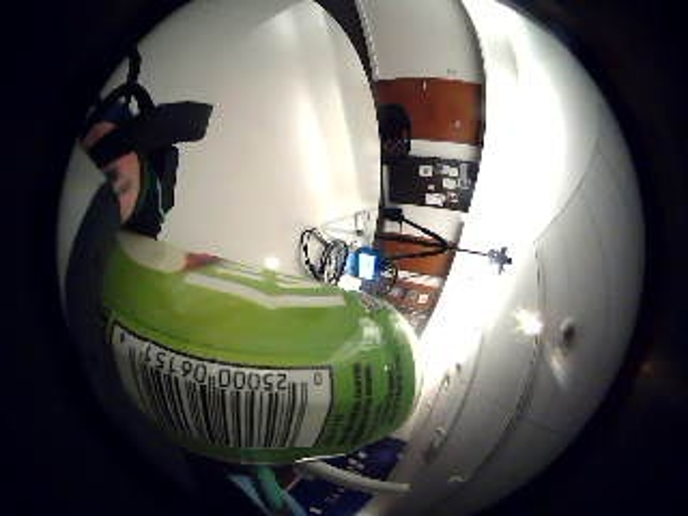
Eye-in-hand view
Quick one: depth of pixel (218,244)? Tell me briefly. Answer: Along the camera's viewing axis, pixel (218,244) is 17.7cm out.
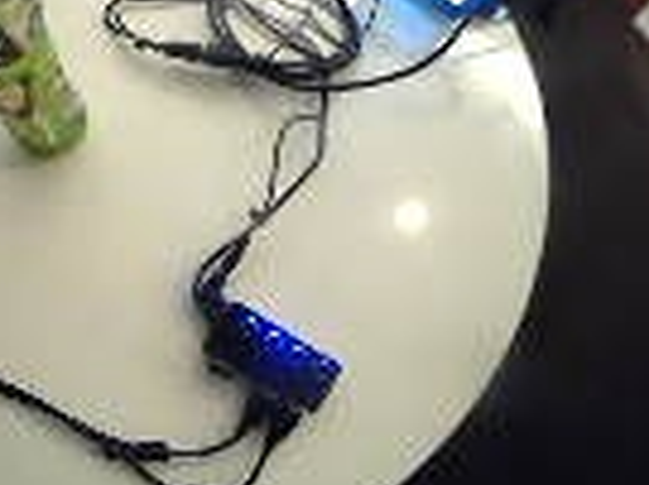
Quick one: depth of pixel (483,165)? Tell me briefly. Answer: Along the camera's viewing axis, pixel (483,165) is 34.7cm out.
